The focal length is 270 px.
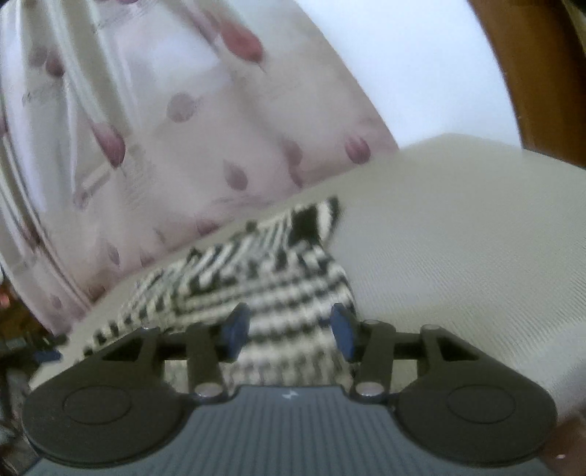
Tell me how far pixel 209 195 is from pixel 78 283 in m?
0.639

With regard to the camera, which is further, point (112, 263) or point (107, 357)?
point (112, 263)

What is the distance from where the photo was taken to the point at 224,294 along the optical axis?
0.322 m

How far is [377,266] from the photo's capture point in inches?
9.14

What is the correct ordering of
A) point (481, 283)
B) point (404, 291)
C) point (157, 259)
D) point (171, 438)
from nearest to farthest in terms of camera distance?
point (171, 438) < point (481, 283) < point (404, 291) < point (157, 259)

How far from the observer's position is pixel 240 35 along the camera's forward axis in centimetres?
47.4

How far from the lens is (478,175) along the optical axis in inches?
10.68

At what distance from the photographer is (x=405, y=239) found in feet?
0.800

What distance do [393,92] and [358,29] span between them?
0.583 feet

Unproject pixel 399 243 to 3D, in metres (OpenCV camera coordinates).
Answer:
(0.104, -0.001, 0.244)

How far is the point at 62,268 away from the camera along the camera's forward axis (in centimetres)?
73.4

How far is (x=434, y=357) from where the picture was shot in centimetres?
6.4

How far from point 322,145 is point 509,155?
0.409 meters

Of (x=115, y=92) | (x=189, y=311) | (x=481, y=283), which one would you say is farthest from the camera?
(x=115, y=92)

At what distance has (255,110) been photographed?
56.3cm

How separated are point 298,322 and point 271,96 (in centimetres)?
50.6

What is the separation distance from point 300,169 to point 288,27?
34.9 cm

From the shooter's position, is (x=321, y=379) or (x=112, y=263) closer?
(x=321, y=379)

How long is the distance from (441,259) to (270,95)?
509 millimetres

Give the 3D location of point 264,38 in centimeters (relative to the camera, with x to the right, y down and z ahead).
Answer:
(-5.8, -46.6, 48.4)

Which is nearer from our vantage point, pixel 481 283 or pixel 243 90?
pixel 481 283

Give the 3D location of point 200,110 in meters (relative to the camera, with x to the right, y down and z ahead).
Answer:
(-0.219, -0.326, 0.582)

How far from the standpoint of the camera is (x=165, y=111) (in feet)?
1.905
